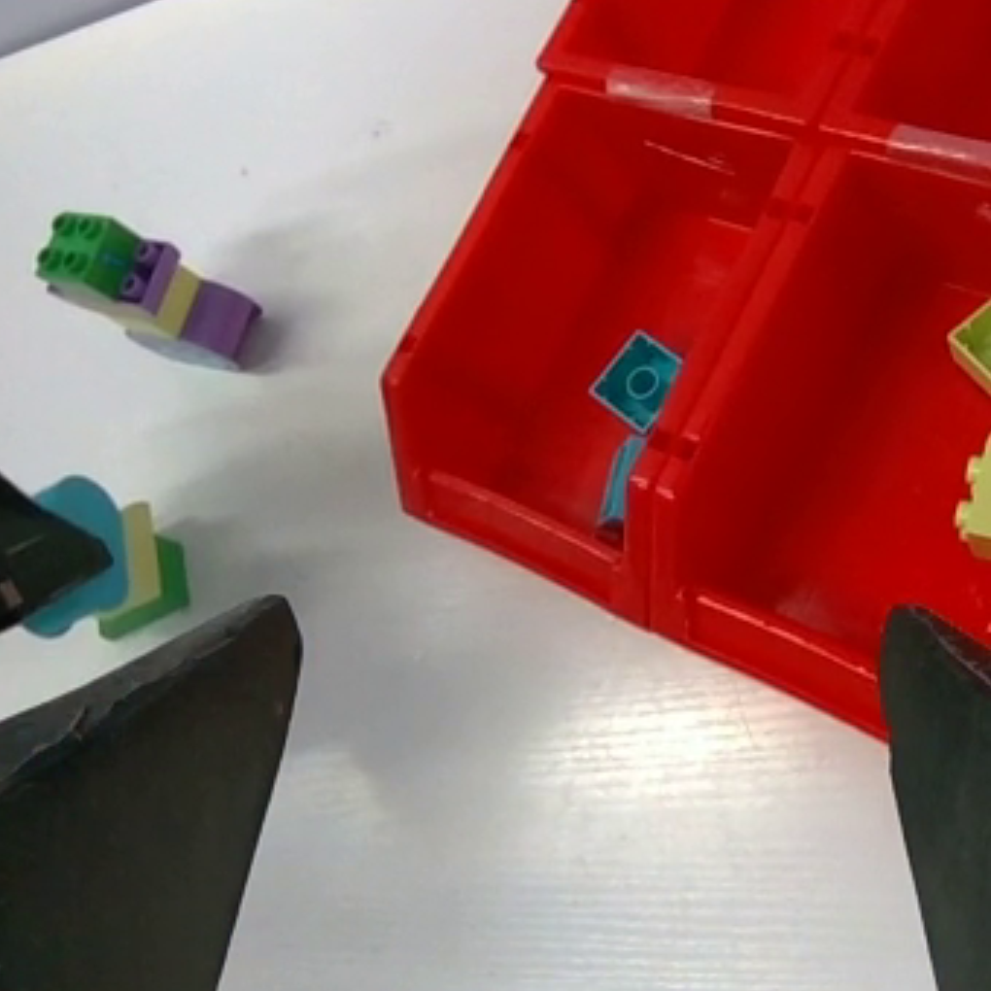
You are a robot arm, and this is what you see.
Query: To centre the green lego at (91,252) by extending the frame, which side should I extend, right or left?
Result: left
Query: Which of right or left would make the claim 'the green lego at (91,252) isn't on the gripper's ___' the truth, judging by the camera view?
Result: right
Query: Which side edge of the frame is the red tray at (881,71) closest to: left or right?
Result: right
